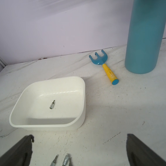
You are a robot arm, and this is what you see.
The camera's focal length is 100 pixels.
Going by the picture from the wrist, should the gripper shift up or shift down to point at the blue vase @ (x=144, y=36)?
Up

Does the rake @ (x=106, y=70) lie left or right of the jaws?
Right

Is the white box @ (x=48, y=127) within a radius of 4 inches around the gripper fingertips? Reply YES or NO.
NO

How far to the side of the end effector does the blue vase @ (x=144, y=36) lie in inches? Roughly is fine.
7 inches to the right

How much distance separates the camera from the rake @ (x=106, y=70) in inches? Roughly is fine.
Approx. 15 inches

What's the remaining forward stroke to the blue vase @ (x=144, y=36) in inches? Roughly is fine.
Approx. 9 inches

